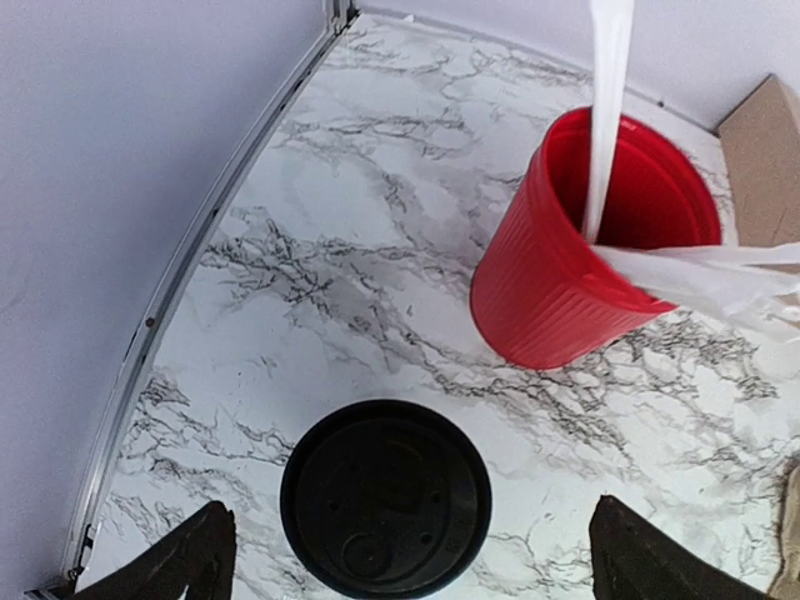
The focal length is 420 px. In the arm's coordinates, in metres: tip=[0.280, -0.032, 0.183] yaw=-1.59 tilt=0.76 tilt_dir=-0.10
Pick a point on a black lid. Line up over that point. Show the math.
Black lid: pixel (388, 494)
Where the gripper would land: (401, 498)
Offset right in the picture ≈ -0.005 m
Offset up in the picture ≈ 0.002 m
Picture right, in the arm's axes = (cos(yaw), sin(yaw)) = (cos(-1.59), sin(-1.59)) = (-0.019, -1.000)
Picture up, in the arm's axes = (-sin(yaw), cos(yaw)) = (1.000, -0.019)
Move = offset right × picture right + offset up × picture up = -0.005 × (-0.019, -1.000) + 0.002 × (1.000, -0.019) = (0.002, 0.005) m
Goal = tip + move = (0.280, -0.032) + (0.002, 0.005) = (0.282, -0.027) m
Length of the move = √(0.002² + 0.005²) = 0.005 m
Lined up before moving (within 0.02 m)? 0.005 < 0.02, so yes
